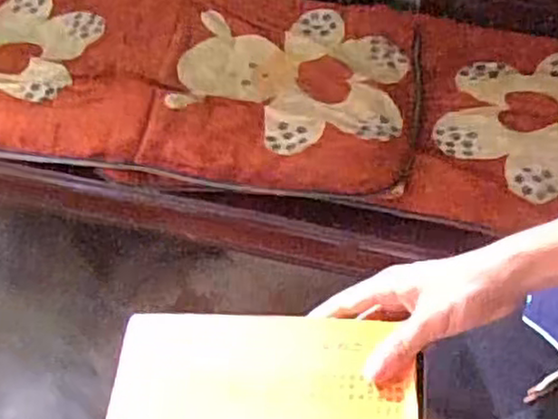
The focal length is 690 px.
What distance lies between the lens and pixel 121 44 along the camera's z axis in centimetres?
124.0

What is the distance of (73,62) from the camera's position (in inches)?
49.21

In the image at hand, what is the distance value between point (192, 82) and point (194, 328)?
699 millimetres

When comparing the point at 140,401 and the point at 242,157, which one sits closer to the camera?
the point at 140,401

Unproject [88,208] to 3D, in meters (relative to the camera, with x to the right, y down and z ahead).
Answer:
(-0.336, -0.002, 1.259)

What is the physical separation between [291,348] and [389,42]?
2.746ft

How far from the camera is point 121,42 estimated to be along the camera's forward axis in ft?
4.073

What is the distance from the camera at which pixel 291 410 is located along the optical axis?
18.72 inches

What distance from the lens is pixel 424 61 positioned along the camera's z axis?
1.191 metres

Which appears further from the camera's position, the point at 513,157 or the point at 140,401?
the point at 513,157

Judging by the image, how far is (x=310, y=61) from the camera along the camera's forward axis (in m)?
1.195

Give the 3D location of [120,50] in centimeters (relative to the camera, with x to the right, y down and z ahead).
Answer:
(-27.1, -27.5, 123.0)

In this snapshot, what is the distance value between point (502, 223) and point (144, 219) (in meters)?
0.617

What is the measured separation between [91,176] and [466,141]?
628 mm

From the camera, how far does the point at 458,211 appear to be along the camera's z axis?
1096mm

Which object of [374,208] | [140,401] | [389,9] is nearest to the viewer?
[140,401]

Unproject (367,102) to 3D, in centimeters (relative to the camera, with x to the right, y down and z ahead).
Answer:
(14.8, -17.6, 114.2)

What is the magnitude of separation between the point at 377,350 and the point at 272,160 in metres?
0.674

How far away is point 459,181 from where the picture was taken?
1105 mm

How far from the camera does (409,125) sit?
3.757 ft

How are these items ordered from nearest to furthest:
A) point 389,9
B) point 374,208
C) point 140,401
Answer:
point 140,401
point 374,208
point 389,9

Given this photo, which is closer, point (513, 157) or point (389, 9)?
point (513, 157)

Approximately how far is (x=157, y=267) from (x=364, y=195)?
0.546 m
